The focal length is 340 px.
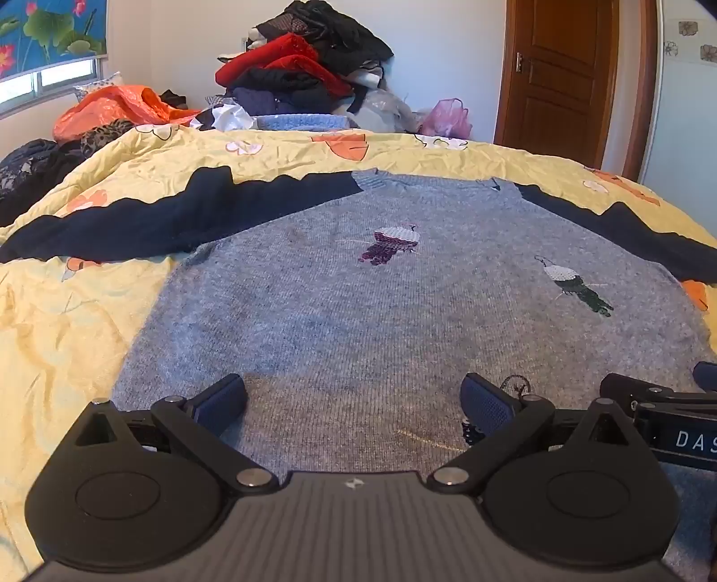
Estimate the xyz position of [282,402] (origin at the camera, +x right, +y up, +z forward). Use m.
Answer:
(-0.030, -0.044, 0.139)

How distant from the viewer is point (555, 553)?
33mm

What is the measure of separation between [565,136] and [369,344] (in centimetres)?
262.2

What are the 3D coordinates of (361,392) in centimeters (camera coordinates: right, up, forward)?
(0.4, -4.1, 14.4)

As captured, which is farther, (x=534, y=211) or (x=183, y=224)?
(x=534, y=211)

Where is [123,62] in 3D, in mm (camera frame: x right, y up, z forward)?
(-1721, 1772, 1597)

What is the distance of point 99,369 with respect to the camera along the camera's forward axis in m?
0.145

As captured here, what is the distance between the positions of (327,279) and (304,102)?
1.487 metres

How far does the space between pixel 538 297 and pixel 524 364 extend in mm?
68

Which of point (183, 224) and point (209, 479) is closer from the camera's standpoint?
point (209, 479)

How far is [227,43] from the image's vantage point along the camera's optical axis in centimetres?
180.9

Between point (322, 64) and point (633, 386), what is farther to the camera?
point (322, 64)

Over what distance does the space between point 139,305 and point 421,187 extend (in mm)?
307

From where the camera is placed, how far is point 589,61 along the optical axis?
4.895ft

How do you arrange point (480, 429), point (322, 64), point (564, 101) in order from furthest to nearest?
point (564, 101) → point (322, 64) → point (480, 429)

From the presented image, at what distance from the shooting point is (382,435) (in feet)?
0.419

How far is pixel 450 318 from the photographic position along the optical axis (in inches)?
7.27

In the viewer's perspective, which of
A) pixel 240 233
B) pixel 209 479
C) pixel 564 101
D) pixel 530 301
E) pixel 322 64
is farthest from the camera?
pixel 564 101

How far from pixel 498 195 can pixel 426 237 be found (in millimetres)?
159

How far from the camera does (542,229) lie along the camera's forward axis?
292 mm

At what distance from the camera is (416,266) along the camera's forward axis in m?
0.228

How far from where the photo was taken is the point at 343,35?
1451 mm

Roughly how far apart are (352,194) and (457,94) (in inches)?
84.58
